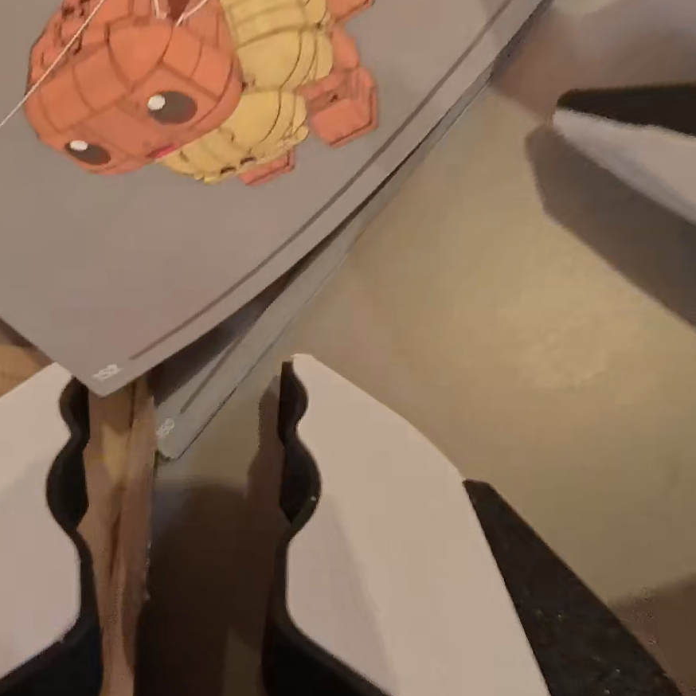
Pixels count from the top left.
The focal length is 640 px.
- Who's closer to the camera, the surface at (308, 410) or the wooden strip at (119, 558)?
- the surface at (308, 410)
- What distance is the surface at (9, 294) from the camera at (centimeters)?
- ~15.4 cm
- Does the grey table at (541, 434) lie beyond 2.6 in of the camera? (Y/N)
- Y
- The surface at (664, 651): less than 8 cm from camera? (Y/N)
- N
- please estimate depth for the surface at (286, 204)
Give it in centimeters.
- ~15.6 cm
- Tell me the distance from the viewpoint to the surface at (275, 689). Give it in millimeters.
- ~74 mm
